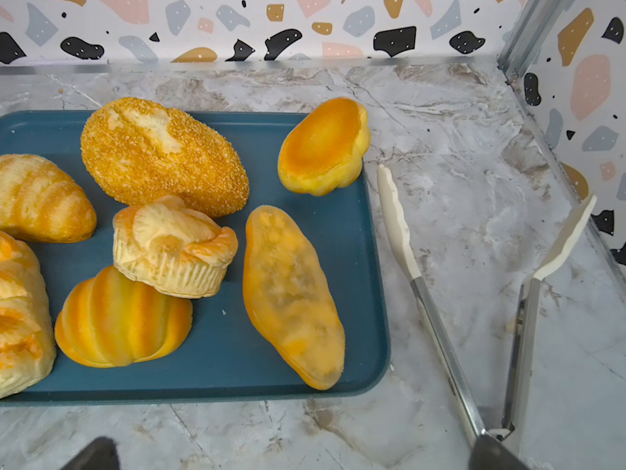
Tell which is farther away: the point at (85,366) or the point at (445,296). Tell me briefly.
That would be the point at (445,296).

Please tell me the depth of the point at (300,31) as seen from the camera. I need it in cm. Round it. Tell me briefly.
It's roughly 47 cm from the lens.

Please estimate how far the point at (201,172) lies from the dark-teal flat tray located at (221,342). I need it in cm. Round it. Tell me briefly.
About 13 cm, straight-line.

